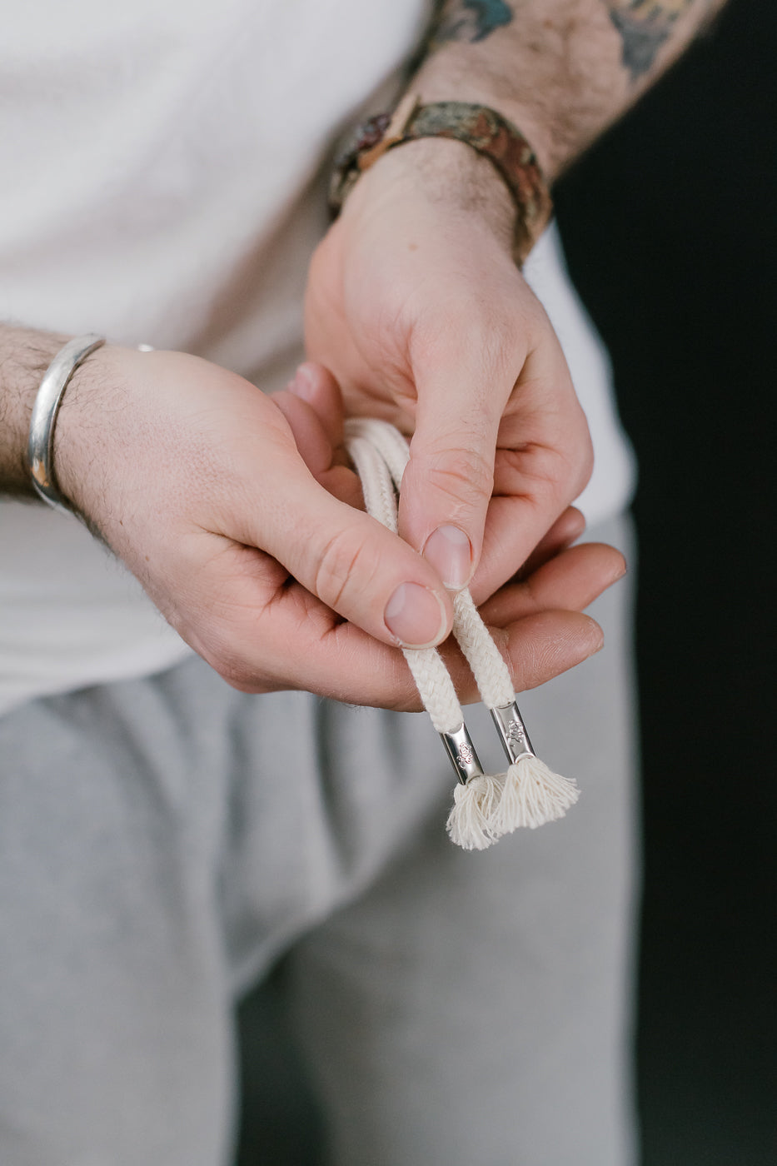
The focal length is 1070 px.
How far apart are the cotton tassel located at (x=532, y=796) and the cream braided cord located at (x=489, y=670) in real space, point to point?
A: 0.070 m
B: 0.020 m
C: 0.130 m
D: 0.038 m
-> D
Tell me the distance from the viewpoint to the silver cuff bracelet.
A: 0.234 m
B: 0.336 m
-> B
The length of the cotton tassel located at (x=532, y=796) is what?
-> 0.027 m
